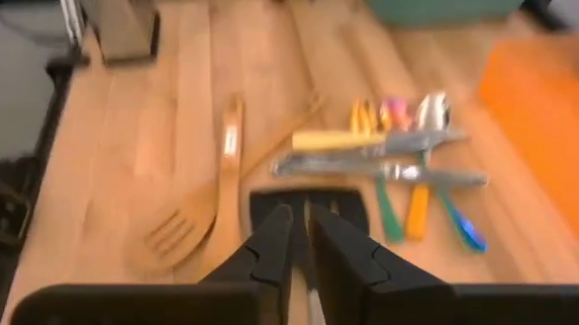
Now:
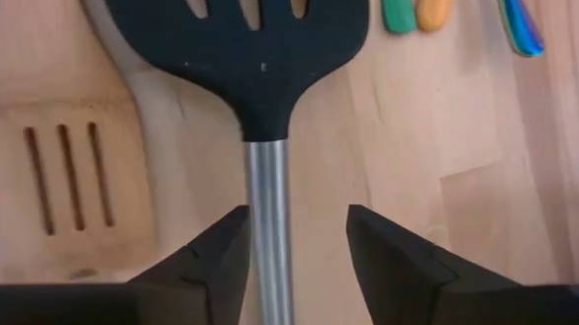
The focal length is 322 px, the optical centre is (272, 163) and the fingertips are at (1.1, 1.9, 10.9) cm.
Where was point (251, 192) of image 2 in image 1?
[310, 318]
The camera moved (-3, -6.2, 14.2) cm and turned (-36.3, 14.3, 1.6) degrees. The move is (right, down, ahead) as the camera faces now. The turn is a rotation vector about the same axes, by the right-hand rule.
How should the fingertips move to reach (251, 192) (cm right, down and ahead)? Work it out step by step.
In image 1: (310, 318)
Lens distortion: small
With the camera's turn undone = (310, 318) rotated by (36.3, -14.3, -1.6) degrees = (228, 102)
Parallax in y = 102 - 192 = -90 px
Pixels from centre = 102 - 163 = -61 px
Depth = (focal length · move down - pixels from centre · move ahead) / parallax = (322 · (-6.2) - (-61) · 14.2) / (-90) = (-1996.4 - (-866.2)) / (-90) = -1130.2 / (-90) = 12.6 cm
Right of the camera = (x - centre x) · depth / focal length = (251 - 272) · 12.6 / 322 = -0.8 cm
Down from the camera = (y - centre y) · depth / focal length = (192 - 163) · 12.6 / 322 = 1.1 cm
Offset = (right, down, depth) - fingertips = (-0.8, 1.1, 12.6) - (1.1, 1.9, 10.9) = (-1.9, -0.8, 1.7) cm
Between the fingers? no
